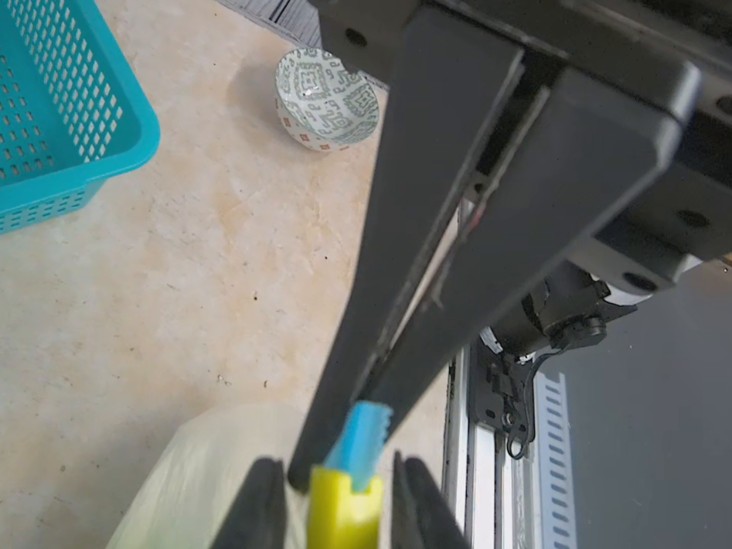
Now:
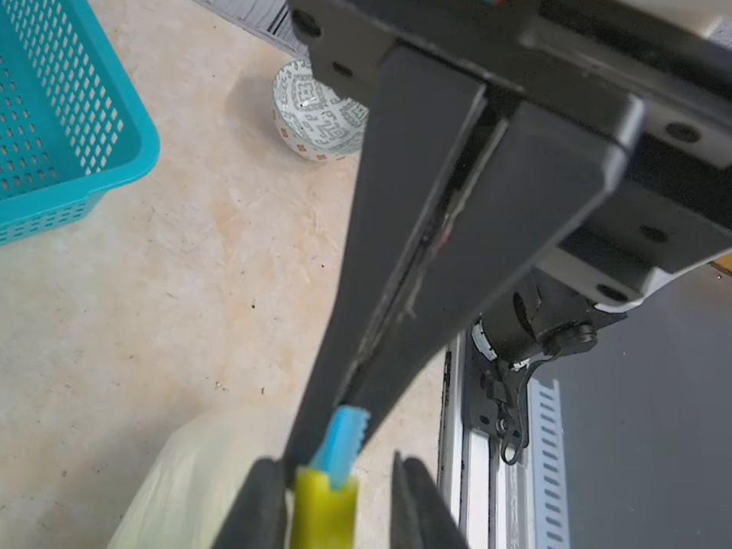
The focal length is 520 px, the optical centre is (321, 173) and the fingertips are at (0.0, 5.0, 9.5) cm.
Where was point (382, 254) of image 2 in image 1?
[404, 238]
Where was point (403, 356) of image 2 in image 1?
[428, 348]
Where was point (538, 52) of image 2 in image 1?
[580, 15]
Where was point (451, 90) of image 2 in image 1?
[484, 56]
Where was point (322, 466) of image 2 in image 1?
[341, 466]
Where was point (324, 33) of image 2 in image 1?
out of view
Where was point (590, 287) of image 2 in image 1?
[616, 275]
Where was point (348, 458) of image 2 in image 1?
[370, 457]
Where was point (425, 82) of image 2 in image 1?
[455, 47]
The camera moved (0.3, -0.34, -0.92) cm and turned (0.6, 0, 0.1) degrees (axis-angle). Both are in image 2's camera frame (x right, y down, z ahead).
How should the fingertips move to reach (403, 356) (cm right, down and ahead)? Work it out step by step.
In image 1: (428, 348)
Lens distortion: small
Without the rotation = (428, 348) rotated by (-0.6, 0, -0.1) degrees = (429, 354)
Parallax in x = 429 - 403 = 26 px
Pixels from centre = 429 - 321 = 108 px
Depth = (focal length · move right - pixels from centre · move ahead) / parallax = (520 · 0.3 - 108 · (-0.92)) / 26 = (156 - (-99.36)) / 26 = 255.36 / 26 = 9.8 cm
Right of the camera ≈ 1.5 cm
Down from the camera ≈ 3.2 cm
From the fingertips = (right, down, depth) - fingertips = (1.5, 3.2, 9.8) - (0.0, 5.0, 9.5) = (1.5, -1.8, 0.3) cm
Would closing now pinch that exact spot? maybe
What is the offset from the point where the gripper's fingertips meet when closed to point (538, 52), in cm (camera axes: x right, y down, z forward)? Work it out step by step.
In image 1: (580, 15)
Lens distortion: small
Without the rotation = (580, 15) rotated by (-0.6, 0, -0.1) degrees = (579, 20)
Parallax in x = 579 - 538 = 41 px
Pixels from centre = 579 - 321 = 258 px
Depth = (focal length · move right - pixels from centre · move ahead) / parallax = (520 · 0.3 - 258 · (-0.92)) / 41 = (156 - (-237.36)) / 41 = 393.36 / 41 = 9.6 cm
Right of the camera = (x - centre x) · depth / focal length = (538 - 321) · 9.6 / 520 = 4.0 cm
Down from the camera = (y - centre y) · depth / focal length = (52 - 173) · 9.6 / 520 = -2.2 cm
From the fingertips = (right, down, depth) - fingertips = (4.0, -2.2, 9.6) - (0.0, 5.0, 9.5) = (4.0, -7.2, 0.1) cm
Would closing now pinch that exact spot? no
